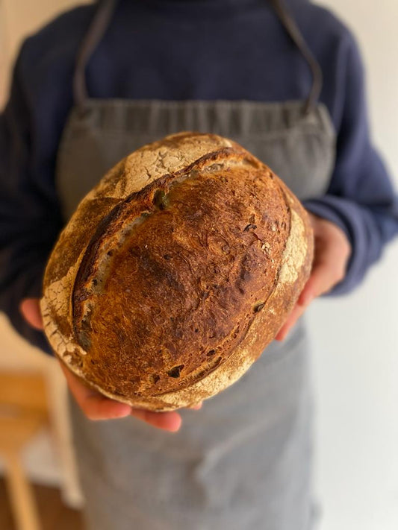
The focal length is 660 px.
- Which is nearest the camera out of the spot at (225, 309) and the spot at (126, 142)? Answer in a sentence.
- The spot at (225, 309) is in front.
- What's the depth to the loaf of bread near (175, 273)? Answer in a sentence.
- The camera is 510 millimetres from the loaf of bread near (175, 273).
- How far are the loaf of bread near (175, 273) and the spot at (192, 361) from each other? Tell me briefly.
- Estimated: 74 millimetres.
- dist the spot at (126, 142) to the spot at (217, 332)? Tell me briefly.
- 283 millimetres
